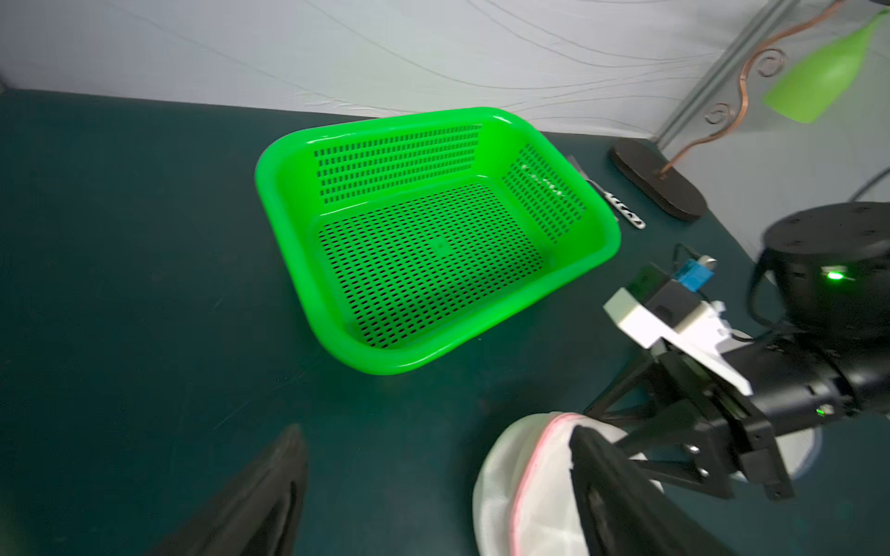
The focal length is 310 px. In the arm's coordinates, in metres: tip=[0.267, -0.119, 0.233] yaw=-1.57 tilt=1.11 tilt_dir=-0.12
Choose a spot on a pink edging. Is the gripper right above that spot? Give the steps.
Pink edging: at (561, 418)
Where the gripper would land: (377, 487)
Gap right in the picture ~ 0.140 m
Gap up in the picture ~ 0.044 m
Picture right, in the arm's axes = (cos(yaw), sin(yaw)) = (cos(-1.57), sin(-1.57)) = (0.001, -1.000)
Picture up, in the arm's axes = (-sin(yaw), cos(yaw)) = (1.000, 0.001)
Move = gap right * picture right + gap up * picture up = 0.140 * (0.001, -1.000) + 0.044 * (1.000, 0.001) = (0.044, -0.140) m
Target = tip + move = (0.267, -0.119) + (0.044, -0.140) = (0.311, -0.259) m
Distance to move = sqrt(0.044**2 + (-0.140)**2) = 0.147 m
Lined up (within 0.02 m)? 0.147 >= 0.02, so no
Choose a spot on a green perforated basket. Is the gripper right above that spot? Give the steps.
Green perforated basket: at (437, 218)
Where the gripper would land: (377, 487)
Gap right in the picture ~ 0.047 m
Gap up in the picture ~ 0.294 m
Picture right, in the arm's axes = (cos(yaw), sin(yaw)) = (cos(-1.57), sin(-1.57)) = (0.001, -1.000)
Picture up, in the arm's axes = (-sin(yaw), cos(yaw)) = (1.000, 0.001)
Move = gap right * picture right + gap up * picture up = 0.047 * (0.001, -1.000) + 0.294 * (1.000, 0.001) = (0.294, -0.047) m
Target = tip + move = (0.267, -0.119) + (0.294, -0.047) = (0.561, -0.166) m
Distance to move = sqrt(0.294**2 + (-0.047)**2) = 0.298 m
Lined up (within 0.02 m)? 0.298 >= 0.02, so no
